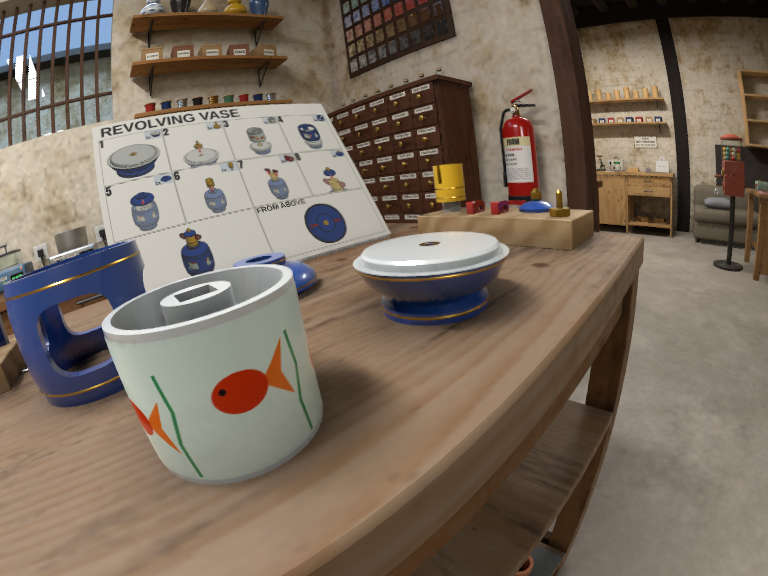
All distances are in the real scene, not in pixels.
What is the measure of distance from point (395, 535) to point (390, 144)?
1859mm

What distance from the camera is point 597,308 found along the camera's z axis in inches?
9.32

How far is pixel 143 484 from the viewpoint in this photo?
0.113 m

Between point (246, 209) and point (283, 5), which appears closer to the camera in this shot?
point (246, 209)

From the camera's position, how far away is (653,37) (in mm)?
3152

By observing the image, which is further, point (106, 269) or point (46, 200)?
point (46, 200)

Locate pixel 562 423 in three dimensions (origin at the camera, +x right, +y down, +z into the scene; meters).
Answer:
(0.262, 0.199, 0.462)

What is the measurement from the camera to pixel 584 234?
1.327 ft

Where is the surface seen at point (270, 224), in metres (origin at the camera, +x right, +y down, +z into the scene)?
(-0.159, -0.089, 0.485)

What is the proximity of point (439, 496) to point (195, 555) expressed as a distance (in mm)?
91

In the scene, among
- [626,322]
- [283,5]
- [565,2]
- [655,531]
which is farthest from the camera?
[283,5]

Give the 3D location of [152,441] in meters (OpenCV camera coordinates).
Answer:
(-0.094, 0.063, 0.117)

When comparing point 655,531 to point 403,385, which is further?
point 655,531

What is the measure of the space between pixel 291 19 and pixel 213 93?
2.756 ft

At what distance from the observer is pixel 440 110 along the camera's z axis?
59.11 inches

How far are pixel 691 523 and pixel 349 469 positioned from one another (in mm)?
1168

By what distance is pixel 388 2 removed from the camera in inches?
68.17

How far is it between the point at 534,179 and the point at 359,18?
1.628 metres

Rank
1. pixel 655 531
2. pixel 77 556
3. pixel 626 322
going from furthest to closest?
pixel 655 531 > pixel 626 322 > pixel 77 556

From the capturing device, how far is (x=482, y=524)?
0.330m

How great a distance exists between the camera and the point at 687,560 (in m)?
0.503

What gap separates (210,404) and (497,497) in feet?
1.252

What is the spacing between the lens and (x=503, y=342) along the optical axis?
0.202 meters
